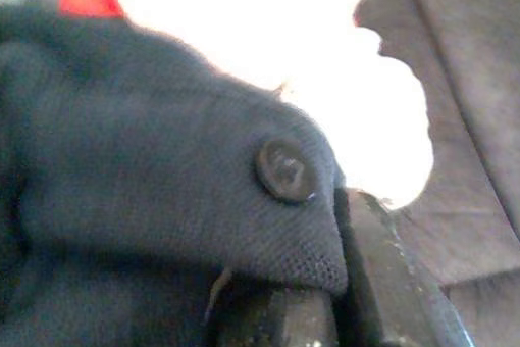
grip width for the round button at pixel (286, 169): 1.1 centimetres.
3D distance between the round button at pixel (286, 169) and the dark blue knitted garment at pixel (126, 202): 2.5 centimetres.
